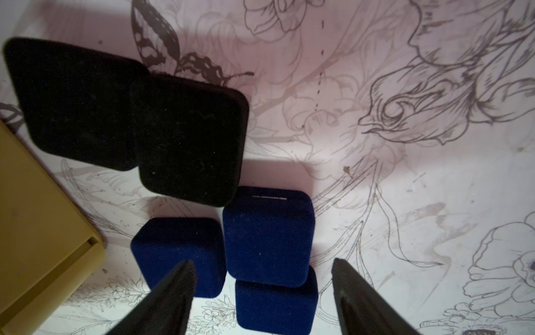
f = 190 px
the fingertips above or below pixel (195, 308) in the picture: above
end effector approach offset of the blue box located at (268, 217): 1.9 cm
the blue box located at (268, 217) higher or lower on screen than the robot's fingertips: higher
